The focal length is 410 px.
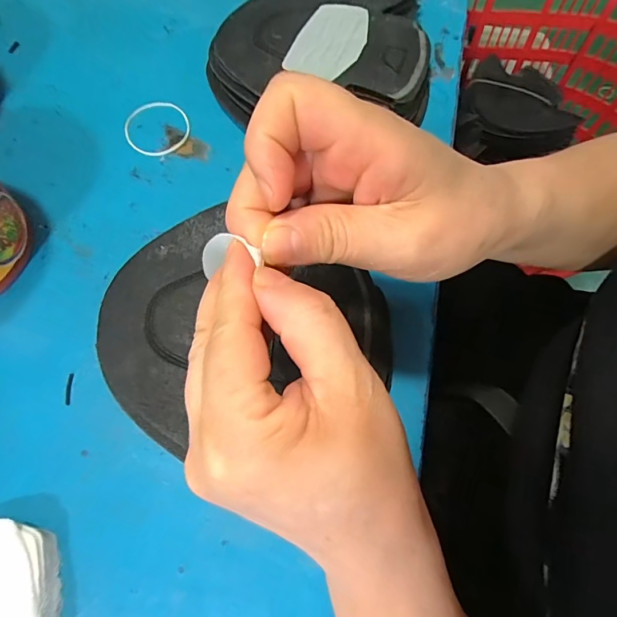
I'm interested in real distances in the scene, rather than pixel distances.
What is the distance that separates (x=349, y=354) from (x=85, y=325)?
0.223m

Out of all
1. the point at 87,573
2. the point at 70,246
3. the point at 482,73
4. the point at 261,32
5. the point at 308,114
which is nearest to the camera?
the point at 308,114

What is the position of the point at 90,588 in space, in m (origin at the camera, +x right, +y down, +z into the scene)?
(-0.122, 0.157, 0.231)

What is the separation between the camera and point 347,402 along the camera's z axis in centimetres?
13.3

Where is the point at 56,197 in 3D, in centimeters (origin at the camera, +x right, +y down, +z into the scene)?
(-19.2, -8.5, 31.4)

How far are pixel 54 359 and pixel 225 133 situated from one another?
21.3 centimetres

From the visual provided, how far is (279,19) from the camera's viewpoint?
0.346 m

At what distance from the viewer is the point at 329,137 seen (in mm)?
142

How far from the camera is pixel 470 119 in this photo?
0.630 meters

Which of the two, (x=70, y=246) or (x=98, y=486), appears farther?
(x=70, y=246)

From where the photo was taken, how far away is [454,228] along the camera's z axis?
156 mm

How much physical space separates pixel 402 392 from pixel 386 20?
308 mm

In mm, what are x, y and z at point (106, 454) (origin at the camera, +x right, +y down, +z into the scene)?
(-125, 91, 255)

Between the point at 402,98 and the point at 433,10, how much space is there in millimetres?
154

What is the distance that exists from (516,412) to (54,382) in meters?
0.322

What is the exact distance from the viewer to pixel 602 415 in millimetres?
200

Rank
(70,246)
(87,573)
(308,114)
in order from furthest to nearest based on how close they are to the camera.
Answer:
(70,246)
(87,573)
(308,114)

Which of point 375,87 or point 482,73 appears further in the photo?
point 482,73

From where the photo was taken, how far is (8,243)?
0.895 feet

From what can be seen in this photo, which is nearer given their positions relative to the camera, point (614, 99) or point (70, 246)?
point (70, 246)

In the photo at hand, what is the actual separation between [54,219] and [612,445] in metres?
0.374

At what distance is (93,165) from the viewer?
1.070 feet

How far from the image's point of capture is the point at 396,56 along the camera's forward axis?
33.0 centimetres
